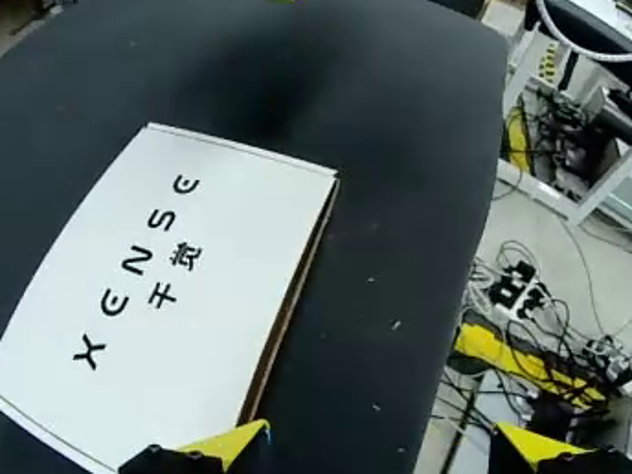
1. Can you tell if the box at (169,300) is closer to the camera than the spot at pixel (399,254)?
Yes.
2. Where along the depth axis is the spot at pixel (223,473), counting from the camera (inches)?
2.9 in.
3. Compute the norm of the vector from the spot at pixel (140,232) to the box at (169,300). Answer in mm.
46 mm.
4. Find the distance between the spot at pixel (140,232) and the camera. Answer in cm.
19.6 cm.
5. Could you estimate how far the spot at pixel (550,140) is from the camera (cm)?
155.1 cm.
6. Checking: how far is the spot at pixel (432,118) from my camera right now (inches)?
13.4 in.
